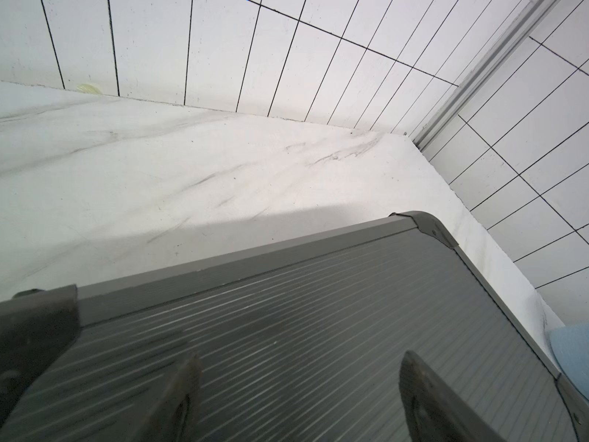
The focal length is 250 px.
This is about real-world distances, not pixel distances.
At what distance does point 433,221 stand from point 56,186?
13.06 inches

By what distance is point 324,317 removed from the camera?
0.402ft

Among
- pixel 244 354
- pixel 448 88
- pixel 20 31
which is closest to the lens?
pixel 244 354

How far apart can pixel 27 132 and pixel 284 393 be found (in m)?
0.31

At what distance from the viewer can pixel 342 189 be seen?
0.38m

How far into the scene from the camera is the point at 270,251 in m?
0.13

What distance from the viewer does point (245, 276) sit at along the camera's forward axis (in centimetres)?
11.6

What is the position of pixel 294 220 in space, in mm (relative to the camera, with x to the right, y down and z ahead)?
(0, 0, 301)

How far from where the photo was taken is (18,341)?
79mm

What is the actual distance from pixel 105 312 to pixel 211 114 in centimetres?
31.1

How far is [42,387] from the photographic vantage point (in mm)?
76

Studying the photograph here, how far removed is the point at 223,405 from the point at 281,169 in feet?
0.95

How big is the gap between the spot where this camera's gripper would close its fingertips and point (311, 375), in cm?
1.7

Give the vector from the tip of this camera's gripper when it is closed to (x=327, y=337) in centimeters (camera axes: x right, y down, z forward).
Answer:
(1.8, 0.1, 2.2)

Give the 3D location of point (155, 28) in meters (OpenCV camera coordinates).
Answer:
(-0.156, -0.201, 0.273)

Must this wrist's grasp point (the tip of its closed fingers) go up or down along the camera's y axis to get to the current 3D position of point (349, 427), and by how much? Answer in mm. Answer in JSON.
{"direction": "down", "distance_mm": 28}

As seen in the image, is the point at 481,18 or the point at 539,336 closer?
the point at 539,336

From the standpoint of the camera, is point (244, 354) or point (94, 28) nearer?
point (244, 354)

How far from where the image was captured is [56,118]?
24.3 cm

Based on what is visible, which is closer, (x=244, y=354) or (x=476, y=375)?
(x=244, y=354)

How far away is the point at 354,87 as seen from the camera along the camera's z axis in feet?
1.48

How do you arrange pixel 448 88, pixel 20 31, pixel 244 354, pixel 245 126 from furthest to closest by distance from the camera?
pixel 448 88, pixel 245 126, pixel 20 31, pixel 244 354

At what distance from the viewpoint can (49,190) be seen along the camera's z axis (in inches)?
7.98

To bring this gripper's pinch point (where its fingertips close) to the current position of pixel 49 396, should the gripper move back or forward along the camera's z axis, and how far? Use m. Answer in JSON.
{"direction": "back", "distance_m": 0.019}

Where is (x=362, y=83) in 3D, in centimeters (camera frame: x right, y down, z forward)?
(12.2, -23.5, 45.4)

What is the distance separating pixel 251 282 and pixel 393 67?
0.49 meters

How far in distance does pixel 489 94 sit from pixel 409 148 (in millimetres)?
191
